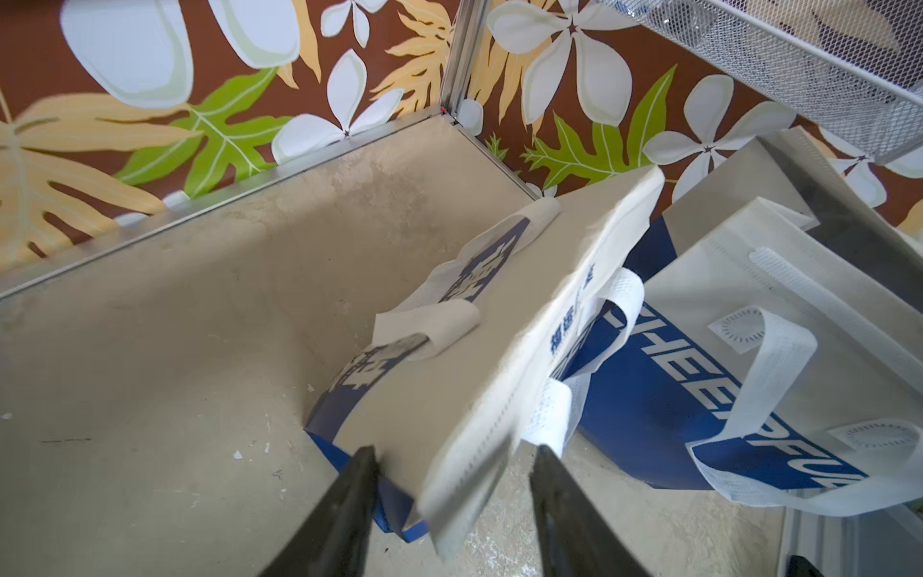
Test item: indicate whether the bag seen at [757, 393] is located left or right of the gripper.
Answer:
Horizontally, the bag seen at [757, 393] is offset from the gripper to the right.
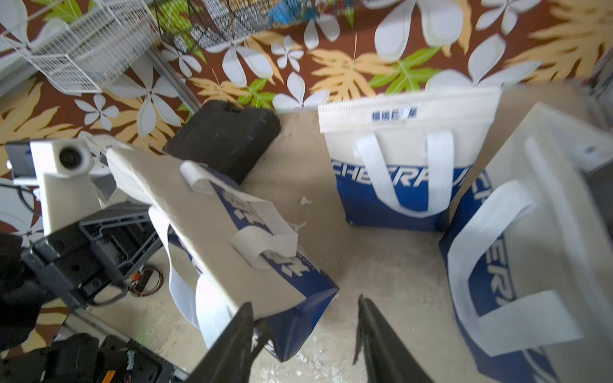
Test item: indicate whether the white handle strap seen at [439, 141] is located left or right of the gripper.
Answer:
Horizontally, the white handle strap seen at [439, 141] is offset from the gripper to the right.
